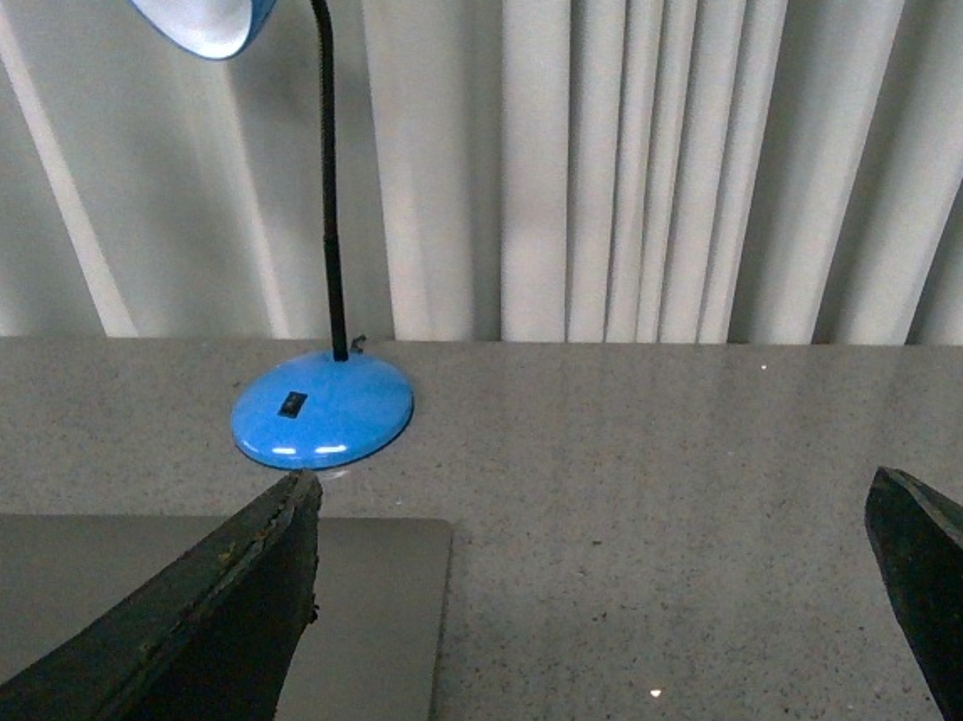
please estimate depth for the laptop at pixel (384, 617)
36.3 cm
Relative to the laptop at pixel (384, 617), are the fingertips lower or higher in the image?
higher
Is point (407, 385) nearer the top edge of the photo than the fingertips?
yes
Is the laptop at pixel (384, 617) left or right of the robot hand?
left
